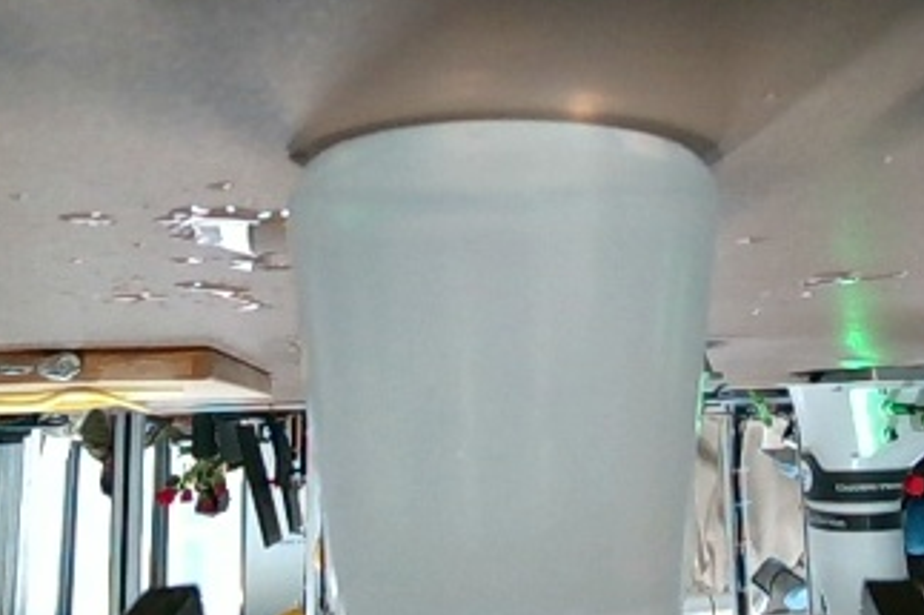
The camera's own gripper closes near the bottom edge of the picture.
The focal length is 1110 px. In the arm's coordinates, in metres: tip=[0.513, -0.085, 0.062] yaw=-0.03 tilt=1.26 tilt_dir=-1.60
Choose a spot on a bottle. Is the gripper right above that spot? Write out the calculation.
Bottle: pixel (507, 444)
Going straight down, the gripper lands at: (532, 153)
Offset right in the picture ~ -0.003 m
Offset up in the picture ~ 0.014 m (measured in the arm's xy plane; from this camera angle, the point appears below the landing spot)
Picture right, in the arm's axes = (cos(yaw), sin(yaw)) = (cos(-0.03), sin(-0.03)) = (1.000, -0.030)
Picture up, in the arm's axes = (-sin(yaw), cos(yaw)) = (0.030, 1.000)
Move = offset right * picture right + offset up * picture up = -0.003 * (1.000, -0.030) + 0.014 * (0.030, 1.000) = (-0.003, 0.014) m
Target = tip + move = (0.513, -0.085) + (-0.003, 0.014) = (0.510, -0.071) m
Distance to move = sqrt((-0.003)**2 + 0.014**2) = 0.014 m
Lined up (within 0.02 m)? 0.014 < 0.02, so yes
